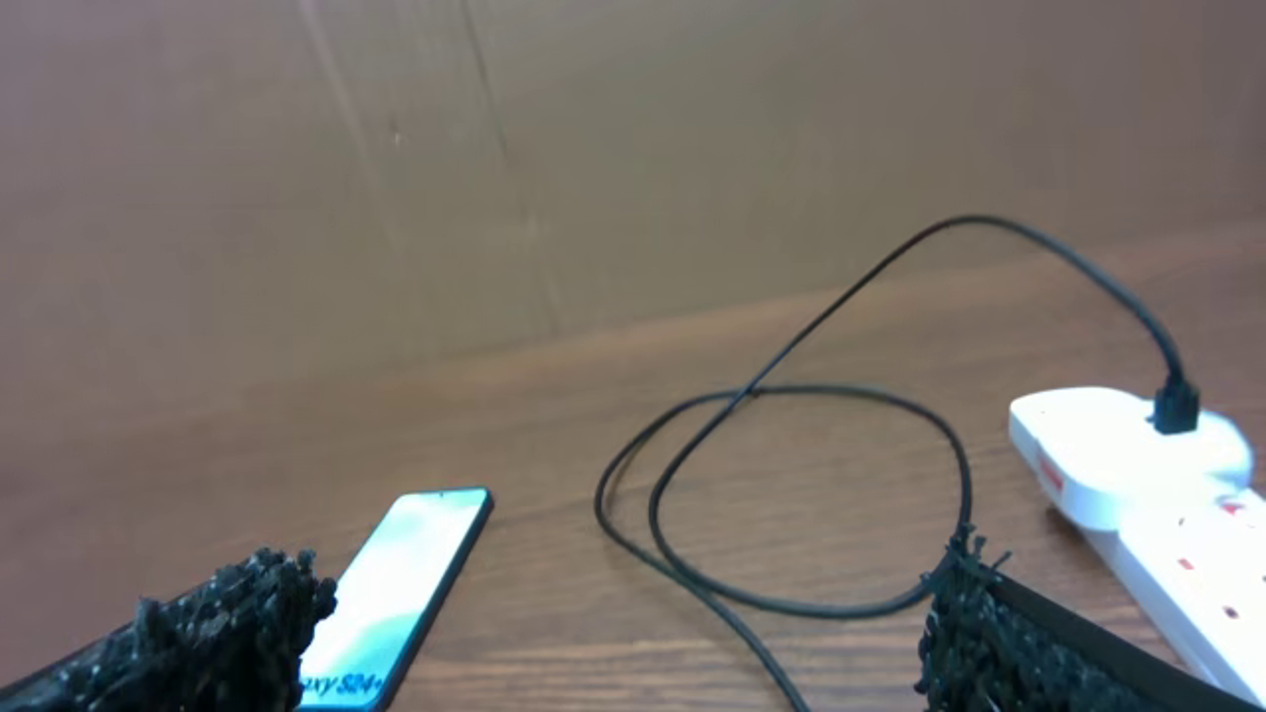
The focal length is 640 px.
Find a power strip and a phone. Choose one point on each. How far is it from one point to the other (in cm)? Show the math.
Power strip: at (1158, 501), depth ≈ 25.8 cm
Phone: at (410, 556), depth ≈ 38.9 cm
Offset across the image ≈ 35.3 cm
Depth offset = 38.9 - 25.8 = 13.1 cm
Distance = √(offset across the image² + depth offset²) = √(35.3² + 13.1²) = 37.7 cm
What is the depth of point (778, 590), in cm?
31.4
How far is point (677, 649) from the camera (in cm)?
29.8
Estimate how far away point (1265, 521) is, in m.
0.26
